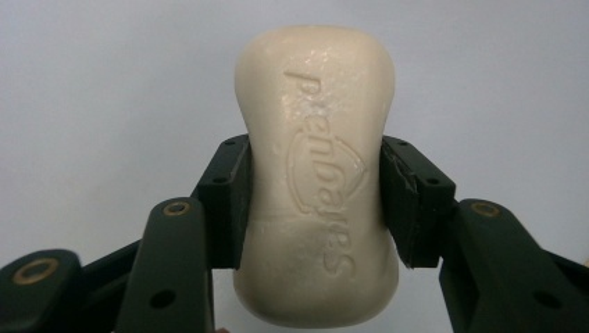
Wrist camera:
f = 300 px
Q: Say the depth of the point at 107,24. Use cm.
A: About 19.5 centimeters
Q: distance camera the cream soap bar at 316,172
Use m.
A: About 0.086 meters
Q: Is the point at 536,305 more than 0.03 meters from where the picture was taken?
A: Yes
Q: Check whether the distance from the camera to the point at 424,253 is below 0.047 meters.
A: No
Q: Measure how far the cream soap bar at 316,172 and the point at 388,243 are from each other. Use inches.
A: About 1.3 inches
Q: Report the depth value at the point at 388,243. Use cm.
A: About 9.2 centimeters
